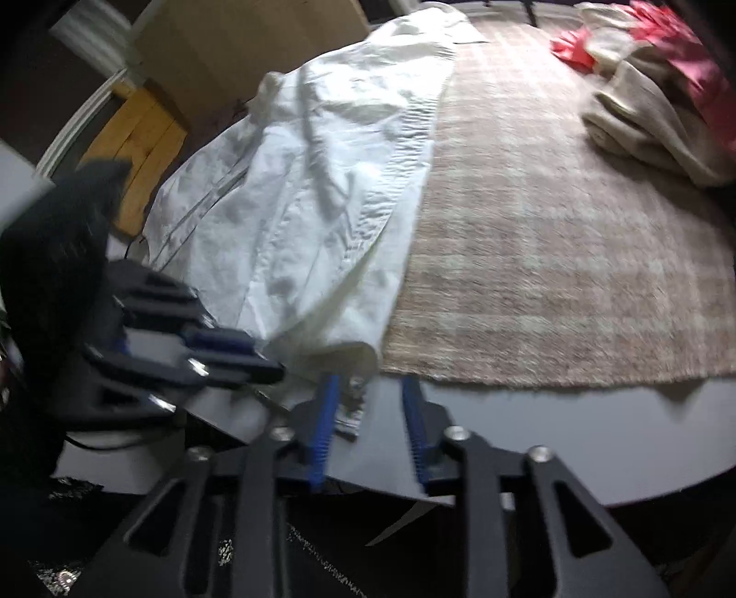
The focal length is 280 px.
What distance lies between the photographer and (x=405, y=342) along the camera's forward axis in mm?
179

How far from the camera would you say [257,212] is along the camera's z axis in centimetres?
24.0

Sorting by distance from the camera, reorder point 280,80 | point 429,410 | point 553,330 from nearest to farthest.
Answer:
1. point 429,410
2. point 553,330
3. point 280,80

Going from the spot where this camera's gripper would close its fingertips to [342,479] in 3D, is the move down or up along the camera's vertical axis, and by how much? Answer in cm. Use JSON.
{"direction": "down", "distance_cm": 8.4}

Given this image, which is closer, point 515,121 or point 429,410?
point 429,410

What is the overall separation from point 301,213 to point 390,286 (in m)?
0.10

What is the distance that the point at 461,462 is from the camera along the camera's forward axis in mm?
68

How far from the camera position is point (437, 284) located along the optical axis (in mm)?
181

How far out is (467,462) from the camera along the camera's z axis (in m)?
0.06

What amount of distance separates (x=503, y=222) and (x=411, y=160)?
0.09 metres

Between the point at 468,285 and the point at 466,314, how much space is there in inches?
0.74

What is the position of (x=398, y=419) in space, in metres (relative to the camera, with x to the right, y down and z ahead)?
(0.019, 0.072, 0.169)

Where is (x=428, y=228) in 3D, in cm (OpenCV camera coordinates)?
(4.3, -5.6, 19.5)

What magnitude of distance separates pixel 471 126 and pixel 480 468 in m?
0.26

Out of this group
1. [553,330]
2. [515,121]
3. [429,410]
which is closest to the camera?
[429,410]

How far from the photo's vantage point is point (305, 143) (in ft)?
0.81

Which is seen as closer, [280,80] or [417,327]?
[417,327]

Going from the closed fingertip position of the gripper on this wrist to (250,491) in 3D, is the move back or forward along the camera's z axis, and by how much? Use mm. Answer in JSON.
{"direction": "back", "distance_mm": 76}

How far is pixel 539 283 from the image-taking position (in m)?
0.15

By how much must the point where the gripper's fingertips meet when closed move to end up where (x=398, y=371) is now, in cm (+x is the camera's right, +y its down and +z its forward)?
(1.8, 0.4, 4.7)

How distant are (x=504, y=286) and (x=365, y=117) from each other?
0.20 m

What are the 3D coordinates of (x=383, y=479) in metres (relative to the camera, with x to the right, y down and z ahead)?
(0.010, 0.112, 0.160)

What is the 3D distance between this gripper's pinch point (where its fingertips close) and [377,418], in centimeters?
5.8

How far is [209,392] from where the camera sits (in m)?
0.24

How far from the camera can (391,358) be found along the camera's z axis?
0.592 ft

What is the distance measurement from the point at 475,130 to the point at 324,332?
21.3 cm

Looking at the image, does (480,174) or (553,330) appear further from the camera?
(480,174)
